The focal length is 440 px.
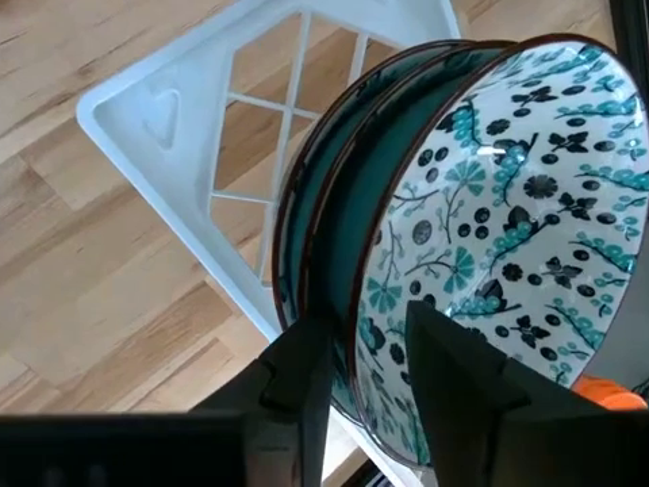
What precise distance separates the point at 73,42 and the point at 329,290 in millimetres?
238

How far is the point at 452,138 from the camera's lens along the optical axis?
147 millimetres

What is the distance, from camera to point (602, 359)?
7.914 feet

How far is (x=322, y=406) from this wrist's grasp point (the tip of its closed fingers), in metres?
0.03

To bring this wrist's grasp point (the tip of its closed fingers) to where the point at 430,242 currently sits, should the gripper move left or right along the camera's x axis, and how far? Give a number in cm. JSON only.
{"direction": "right", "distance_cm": 2.7}

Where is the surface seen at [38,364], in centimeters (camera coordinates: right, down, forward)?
(-18.6, 7.9, 28.3)

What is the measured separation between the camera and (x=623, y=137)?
140 millimetres

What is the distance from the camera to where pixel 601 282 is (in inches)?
6.14

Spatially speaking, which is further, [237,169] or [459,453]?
[237,169]

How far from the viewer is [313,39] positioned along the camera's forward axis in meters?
0.31

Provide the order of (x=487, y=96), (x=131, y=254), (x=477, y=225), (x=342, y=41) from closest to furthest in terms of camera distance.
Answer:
1. (x=487, y=96)
2. (x=477, y=225)
3. (x=131, y=254)
4. (x=342, y=41)

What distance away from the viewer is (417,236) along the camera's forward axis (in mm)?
156

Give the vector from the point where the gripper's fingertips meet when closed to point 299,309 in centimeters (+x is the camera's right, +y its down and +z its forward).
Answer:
(-1.8, -0.2, 0.1)

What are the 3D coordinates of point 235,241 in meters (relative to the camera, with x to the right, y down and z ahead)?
(-0.065, -0.001, 0.323)

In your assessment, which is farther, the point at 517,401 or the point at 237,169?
the point at 237,169

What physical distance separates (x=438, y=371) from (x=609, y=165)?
114 mm

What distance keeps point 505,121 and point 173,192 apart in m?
0.12

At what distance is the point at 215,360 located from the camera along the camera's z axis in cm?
34.2

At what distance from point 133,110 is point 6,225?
0.562 ft

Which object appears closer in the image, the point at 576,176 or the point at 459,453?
the point at 459,453

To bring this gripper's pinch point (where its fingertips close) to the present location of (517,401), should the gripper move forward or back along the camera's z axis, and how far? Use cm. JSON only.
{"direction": "back", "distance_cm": 5.0}

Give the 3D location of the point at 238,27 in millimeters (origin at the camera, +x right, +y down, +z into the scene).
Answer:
(-30, -74, 150)

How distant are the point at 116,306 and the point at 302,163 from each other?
9.24 inches

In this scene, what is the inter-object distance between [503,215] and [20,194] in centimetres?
26.2

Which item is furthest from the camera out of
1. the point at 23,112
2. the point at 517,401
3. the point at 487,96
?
the point at 23,112

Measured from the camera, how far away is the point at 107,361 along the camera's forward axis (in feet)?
0.99

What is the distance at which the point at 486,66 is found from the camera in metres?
0.10
